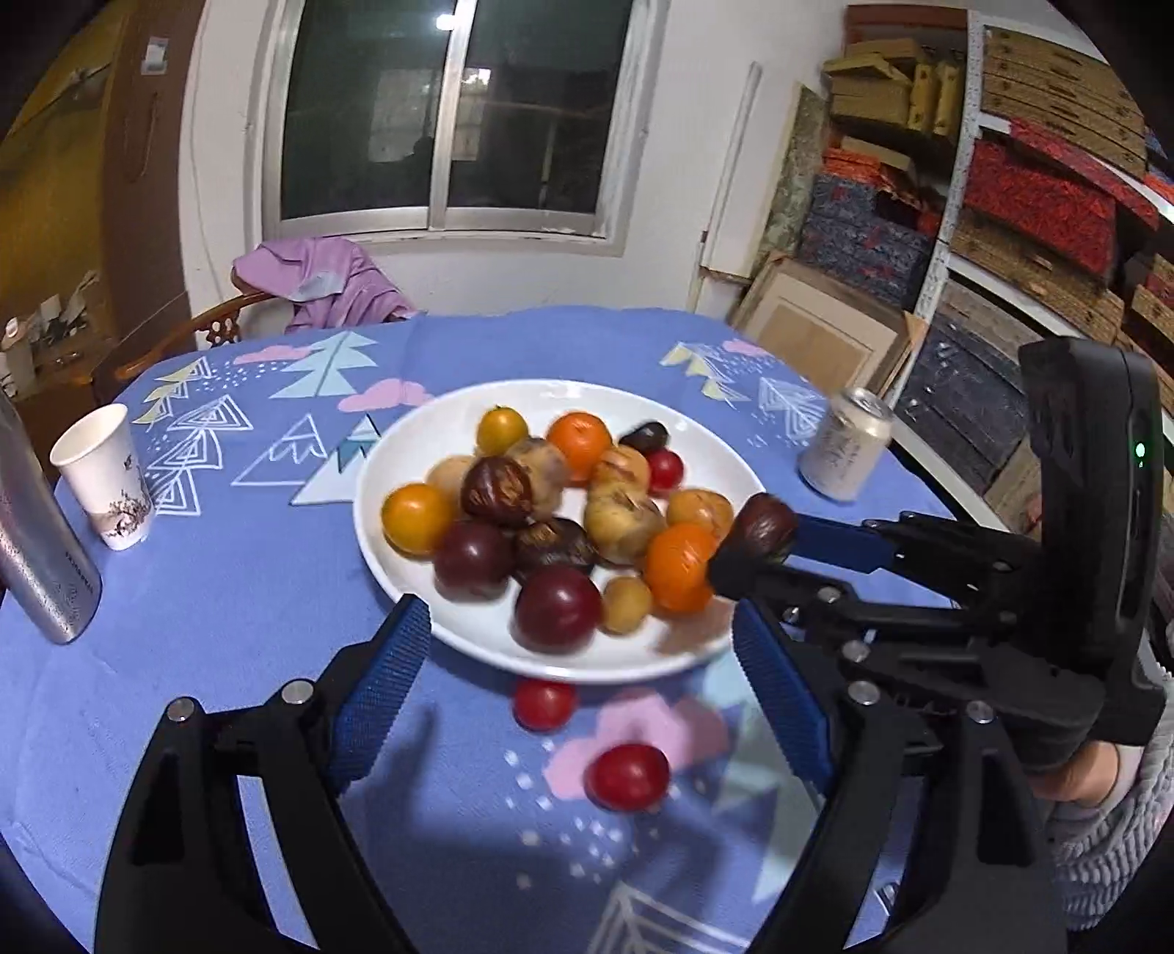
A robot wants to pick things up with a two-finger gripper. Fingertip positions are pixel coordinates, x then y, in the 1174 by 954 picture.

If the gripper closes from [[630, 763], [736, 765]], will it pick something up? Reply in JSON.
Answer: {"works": false, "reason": "finger_hits_object"}

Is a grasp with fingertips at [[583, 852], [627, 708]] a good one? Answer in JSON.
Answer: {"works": false, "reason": "blocked"}

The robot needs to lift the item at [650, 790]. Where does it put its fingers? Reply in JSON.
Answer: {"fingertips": [[581, 740], [666, 824]]}

